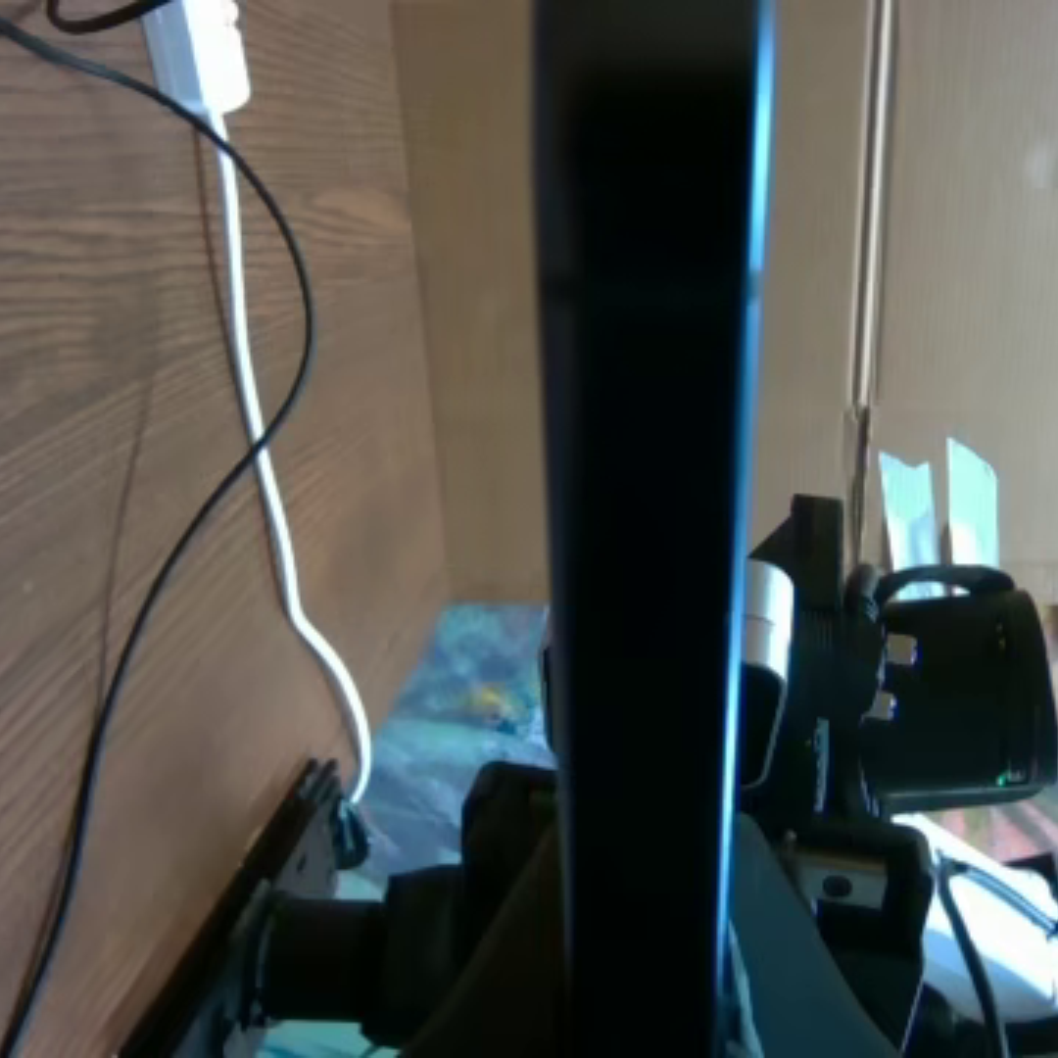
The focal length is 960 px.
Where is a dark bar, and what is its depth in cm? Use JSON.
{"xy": [653, 63], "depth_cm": 4.2}
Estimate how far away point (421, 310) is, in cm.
94.0
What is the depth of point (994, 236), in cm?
88.6
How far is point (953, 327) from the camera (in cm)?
91.5
